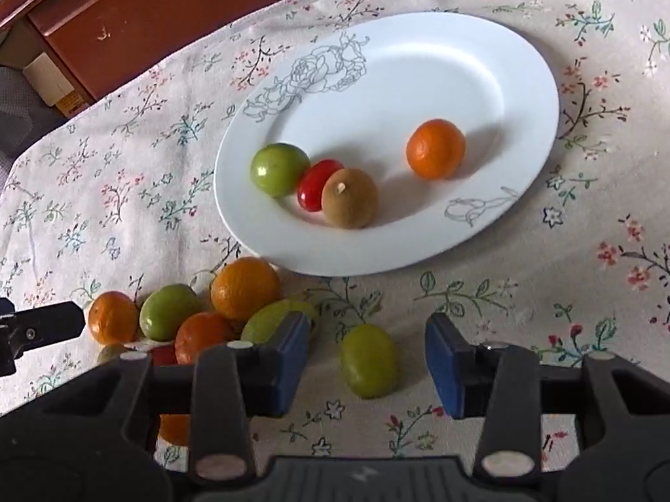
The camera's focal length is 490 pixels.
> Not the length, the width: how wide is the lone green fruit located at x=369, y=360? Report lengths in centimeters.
Best guess: 2.4 cm.
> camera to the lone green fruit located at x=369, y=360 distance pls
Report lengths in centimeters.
Estimated at 18.3 cm.
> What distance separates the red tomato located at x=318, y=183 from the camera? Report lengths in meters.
The camera is 0.246 m from the red tomato located at x=318, y=183.
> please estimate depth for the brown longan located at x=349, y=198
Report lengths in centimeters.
Around 22.4 cm.
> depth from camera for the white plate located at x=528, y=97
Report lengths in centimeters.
Depth: 24.5 cm.
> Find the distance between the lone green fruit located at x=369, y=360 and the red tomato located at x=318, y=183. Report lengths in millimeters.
That's roughly 99 mm.
